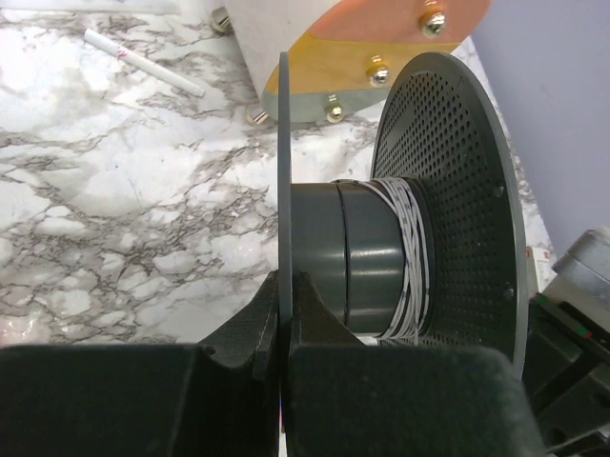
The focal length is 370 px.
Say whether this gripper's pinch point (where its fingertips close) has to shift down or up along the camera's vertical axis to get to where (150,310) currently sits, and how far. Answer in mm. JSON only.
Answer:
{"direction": "down", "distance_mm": 54}

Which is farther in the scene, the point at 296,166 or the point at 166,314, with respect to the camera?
the point at 296,166

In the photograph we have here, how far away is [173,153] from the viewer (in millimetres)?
394

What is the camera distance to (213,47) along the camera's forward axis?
1.476ft

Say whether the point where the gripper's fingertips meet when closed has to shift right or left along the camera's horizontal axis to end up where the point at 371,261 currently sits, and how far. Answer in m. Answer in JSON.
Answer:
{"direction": "right", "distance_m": 0.034}

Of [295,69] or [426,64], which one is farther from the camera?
[295,69]

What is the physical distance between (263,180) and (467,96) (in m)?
0.33

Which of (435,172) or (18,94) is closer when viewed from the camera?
(435,172)

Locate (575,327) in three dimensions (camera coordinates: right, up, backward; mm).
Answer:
(134, -48, -186)

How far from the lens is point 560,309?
194 mm

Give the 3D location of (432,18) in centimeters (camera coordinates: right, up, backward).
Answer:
(10.5, 18.2, -31.4)

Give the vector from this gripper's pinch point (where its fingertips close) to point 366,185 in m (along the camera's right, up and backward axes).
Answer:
(0.035, 0.042, -0.033)

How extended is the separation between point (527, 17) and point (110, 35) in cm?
75.7

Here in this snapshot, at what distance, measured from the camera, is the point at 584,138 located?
2.306 ft

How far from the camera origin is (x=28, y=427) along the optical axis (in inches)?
1.14

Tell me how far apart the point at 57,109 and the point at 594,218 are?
2.899 ft

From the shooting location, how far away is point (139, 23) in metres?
0.41

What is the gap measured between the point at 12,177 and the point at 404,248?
337 millimetres

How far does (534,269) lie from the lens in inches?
25.66

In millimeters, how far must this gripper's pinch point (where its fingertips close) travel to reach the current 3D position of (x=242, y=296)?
261

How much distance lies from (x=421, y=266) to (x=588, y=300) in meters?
0.09

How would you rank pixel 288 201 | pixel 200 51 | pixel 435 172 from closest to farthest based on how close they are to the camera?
1. pixel 288 201
2. pixel 435 172
3. pixel 200 51

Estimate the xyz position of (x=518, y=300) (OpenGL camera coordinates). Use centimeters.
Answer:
(5.9, -1.9, -10.5)

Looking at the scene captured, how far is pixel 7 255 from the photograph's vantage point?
302 millimetres

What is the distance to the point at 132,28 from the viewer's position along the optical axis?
402mm

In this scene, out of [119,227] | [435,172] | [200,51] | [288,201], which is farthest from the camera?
[200,51]
